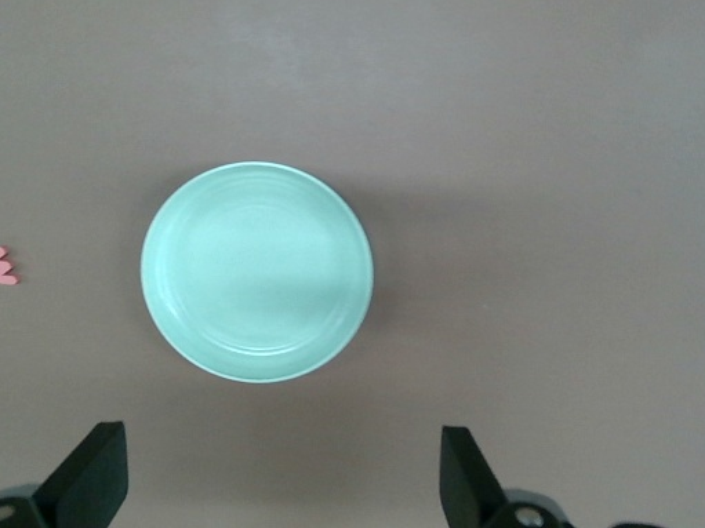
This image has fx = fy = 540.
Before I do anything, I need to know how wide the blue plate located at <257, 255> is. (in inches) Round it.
about 8 inches
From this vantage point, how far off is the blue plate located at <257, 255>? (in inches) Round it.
about 19 inches
